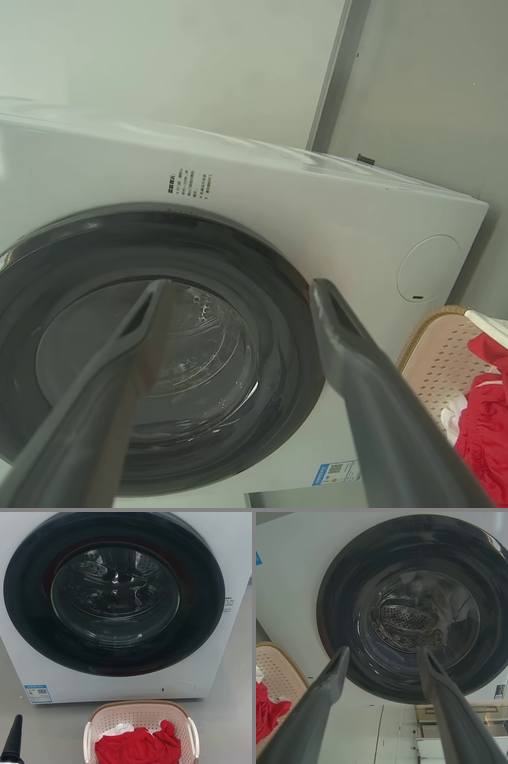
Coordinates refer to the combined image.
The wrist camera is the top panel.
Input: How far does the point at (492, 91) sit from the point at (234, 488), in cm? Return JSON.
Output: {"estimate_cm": 81}
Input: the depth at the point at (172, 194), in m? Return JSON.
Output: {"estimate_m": 0.40}
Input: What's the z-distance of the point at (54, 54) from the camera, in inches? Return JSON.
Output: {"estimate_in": 34}
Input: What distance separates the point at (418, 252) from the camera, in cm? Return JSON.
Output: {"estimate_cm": 49}
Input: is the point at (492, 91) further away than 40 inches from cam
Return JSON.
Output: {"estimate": false}
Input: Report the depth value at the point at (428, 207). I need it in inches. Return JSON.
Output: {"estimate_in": 18}
